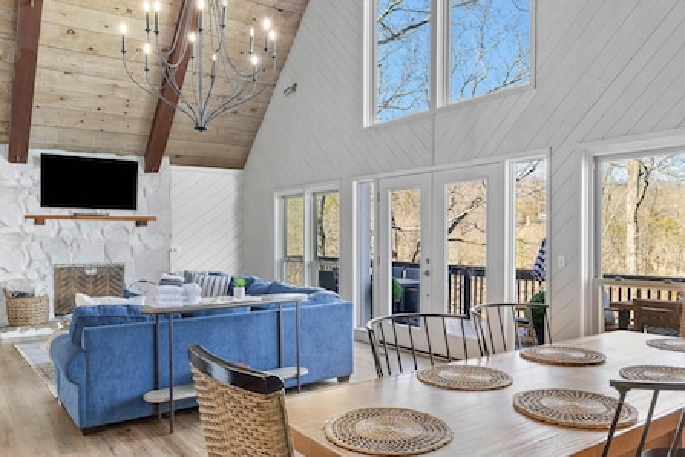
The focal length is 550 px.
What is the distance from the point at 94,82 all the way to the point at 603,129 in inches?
227

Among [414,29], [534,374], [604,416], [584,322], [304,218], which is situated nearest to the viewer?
[604,416]

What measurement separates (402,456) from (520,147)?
3.89 meters

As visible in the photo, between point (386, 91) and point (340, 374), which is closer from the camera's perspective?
point (340, 374)

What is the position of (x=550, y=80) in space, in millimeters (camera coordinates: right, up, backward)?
(1689, 1196, -4512)

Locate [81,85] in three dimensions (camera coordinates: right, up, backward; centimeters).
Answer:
(-318, 174, -680)

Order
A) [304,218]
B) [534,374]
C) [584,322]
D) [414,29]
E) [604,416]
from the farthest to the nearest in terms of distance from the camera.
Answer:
[304,218] → [414,29] → [584,322] → [534,374] → [604,416]

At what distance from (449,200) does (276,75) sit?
3.61 metres

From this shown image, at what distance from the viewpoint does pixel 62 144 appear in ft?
24.4

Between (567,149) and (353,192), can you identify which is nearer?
(567,149)

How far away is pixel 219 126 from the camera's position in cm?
807

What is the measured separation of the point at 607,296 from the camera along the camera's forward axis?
432 centimetres

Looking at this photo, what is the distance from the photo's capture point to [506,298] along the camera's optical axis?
4.91 metres

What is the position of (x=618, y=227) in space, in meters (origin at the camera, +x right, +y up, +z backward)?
(2.11, 0.00, -4.23)

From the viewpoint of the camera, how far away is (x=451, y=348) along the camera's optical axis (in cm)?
540

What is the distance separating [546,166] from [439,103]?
1383mm

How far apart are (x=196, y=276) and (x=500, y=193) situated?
12.5 feet

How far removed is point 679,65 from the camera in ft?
12.2

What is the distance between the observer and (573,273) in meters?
4.37

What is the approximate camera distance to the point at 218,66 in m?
7.32

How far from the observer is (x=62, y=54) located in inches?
253

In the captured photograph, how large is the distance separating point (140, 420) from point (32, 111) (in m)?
4.78
